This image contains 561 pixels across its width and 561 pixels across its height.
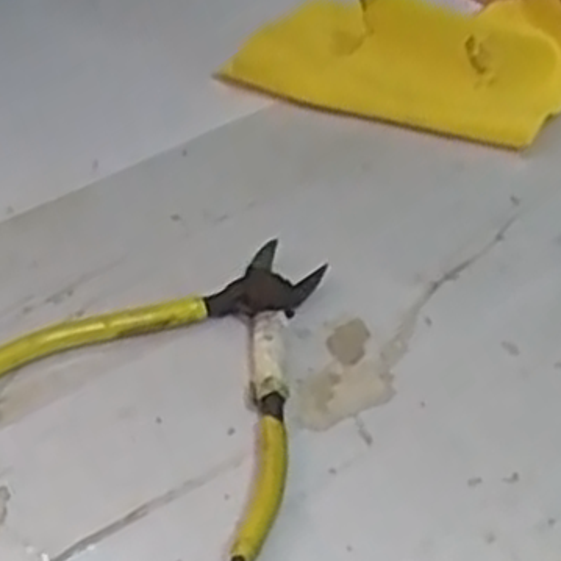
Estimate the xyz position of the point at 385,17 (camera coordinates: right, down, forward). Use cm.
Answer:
(5.1, -13.1, 57.5)

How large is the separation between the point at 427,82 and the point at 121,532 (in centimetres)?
30.2

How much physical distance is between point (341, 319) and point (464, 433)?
72 millimetres

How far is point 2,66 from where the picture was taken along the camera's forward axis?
23.02 inches

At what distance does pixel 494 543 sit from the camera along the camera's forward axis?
0.393 metres

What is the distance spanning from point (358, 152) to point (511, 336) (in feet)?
0.412

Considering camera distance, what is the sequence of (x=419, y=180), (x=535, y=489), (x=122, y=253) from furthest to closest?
(x=419, y=180) → (x=122, y=253) → (x=535, y=489)

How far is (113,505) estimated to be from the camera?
38.5cm

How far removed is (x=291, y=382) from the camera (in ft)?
1.413

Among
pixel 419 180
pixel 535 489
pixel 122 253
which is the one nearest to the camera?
pixel 535 489

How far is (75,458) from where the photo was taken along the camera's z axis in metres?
0.400

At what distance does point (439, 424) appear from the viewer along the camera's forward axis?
42.9cm

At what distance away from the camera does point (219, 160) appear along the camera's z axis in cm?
53.0

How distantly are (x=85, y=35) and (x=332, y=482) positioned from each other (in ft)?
1.050

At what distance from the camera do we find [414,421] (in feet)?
1.407

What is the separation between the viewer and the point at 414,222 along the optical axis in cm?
51.0

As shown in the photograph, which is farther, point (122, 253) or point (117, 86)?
point (117, 86)

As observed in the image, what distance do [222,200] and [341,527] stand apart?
179mm

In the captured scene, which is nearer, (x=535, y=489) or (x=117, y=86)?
(x=535, y=489)

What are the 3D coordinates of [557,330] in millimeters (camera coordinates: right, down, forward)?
(111, 21, 468)

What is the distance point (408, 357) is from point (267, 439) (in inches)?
3.07

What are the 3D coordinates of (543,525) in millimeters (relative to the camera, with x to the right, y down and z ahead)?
(91, 86, 400)
